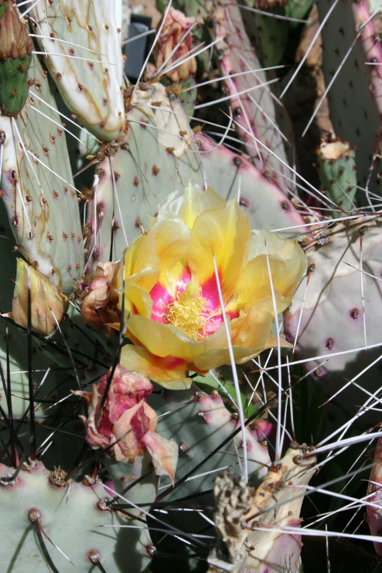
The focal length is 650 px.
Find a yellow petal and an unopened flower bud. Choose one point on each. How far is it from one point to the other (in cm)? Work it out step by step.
Yellow petal: pixel (221, 244), depth ≈ 25.8 cm
Unopened flower bud: pixel (38, 300), depth ≈ 25.7 cm
Gap across the image ≈ 7.6 cm
Depth gap = 25.8 - 25.7 = 0.1 cm
Distance = √(gap across the image² + depth gap²) = √(7.6² + 0.1²) = 7.6 cm
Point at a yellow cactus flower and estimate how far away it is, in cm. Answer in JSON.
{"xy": [193, 289], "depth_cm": 27.1}
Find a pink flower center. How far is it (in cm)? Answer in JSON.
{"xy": [189, 306], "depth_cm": 27.3}
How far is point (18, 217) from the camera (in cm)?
27.0
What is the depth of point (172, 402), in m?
0.26
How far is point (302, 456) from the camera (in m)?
0.23
